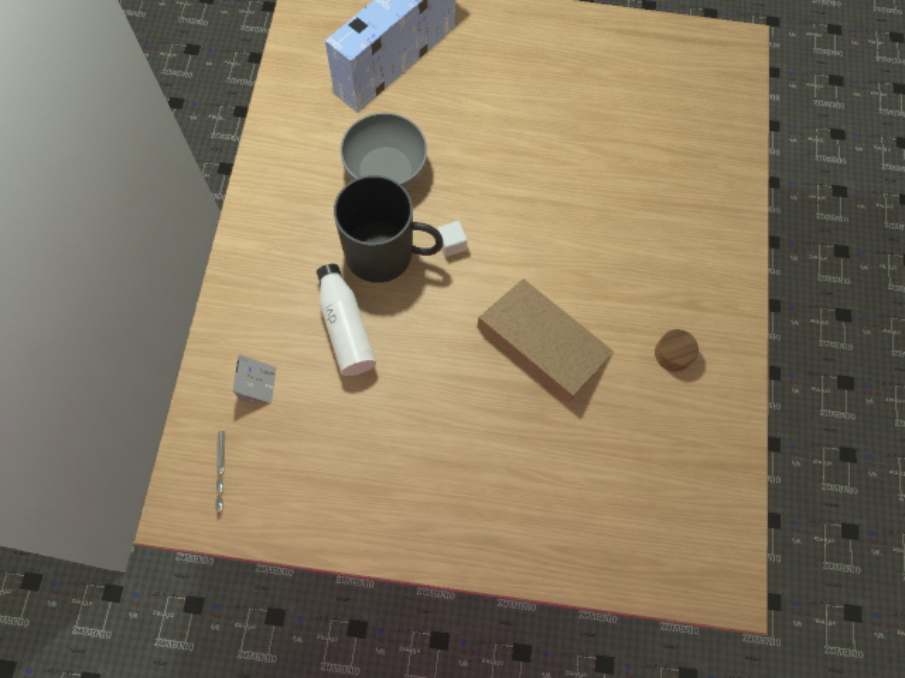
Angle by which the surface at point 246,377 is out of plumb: 40°
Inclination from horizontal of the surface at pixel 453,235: 1°
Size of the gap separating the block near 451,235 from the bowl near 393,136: 6.7 cm
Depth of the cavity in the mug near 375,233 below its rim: 10.7 cm
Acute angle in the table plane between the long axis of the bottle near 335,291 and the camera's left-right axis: 71°
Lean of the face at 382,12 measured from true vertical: 90°
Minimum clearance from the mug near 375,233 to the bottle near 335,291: 1.3 cm
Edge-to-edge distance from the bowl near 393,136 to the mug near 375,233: 1.9 cm
